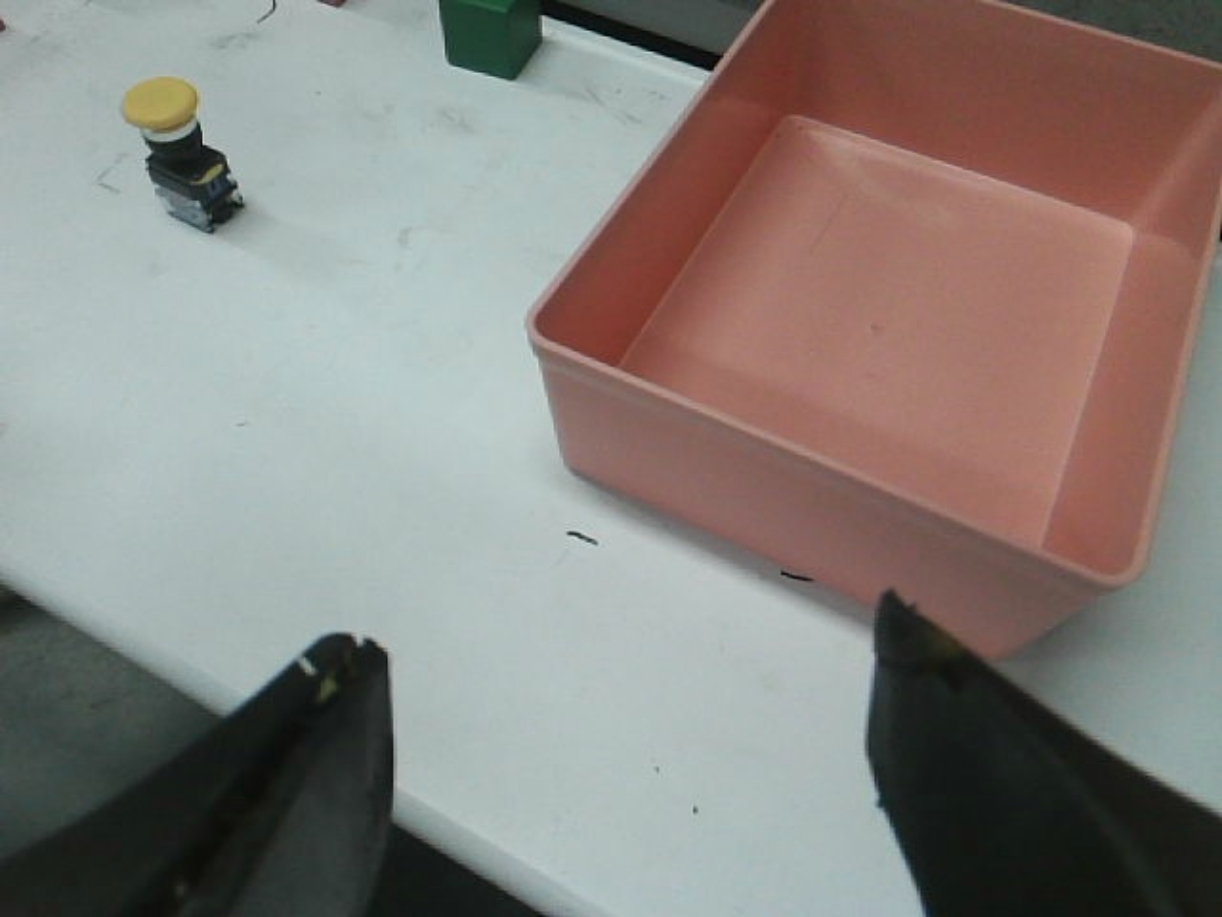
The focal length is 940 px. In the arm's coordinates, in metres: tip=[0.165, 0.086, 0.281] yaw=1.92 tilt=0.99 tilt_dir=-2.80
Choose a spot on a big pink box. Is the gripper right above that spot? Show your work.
Big pink box: at (841, 325)
Spot straight below the gripper: below the picture
Offset right in the picture ≈ 0.122 m
Offset up in the picture ≈ 0.298 m
Picture right, in the arm's axes = (cos(yaw), sin(yaw)) = (cos(1.92), sin(1.92)) = (-0.342, 0.940)
Picture up, in the arm's axes = (-sin(yaw), cos(yaw)) = (-0.940, -0.342)
Move = offset right × picture right + offset up × picture up = 0.122 × (-0.342, 0.940) + 0.298 × (-0.940, -0.342) = (-0.322, 0.013) m
Target = tip + move = (0.165, 0.086) + (-0.322, 0.013) = (-0.157, 0.099) m
Length of the move = √((-0.322)² + 0.013²) = 0.322 m
Lined up (within 0.02 m)? 0.322 ≥ 0.02, so no
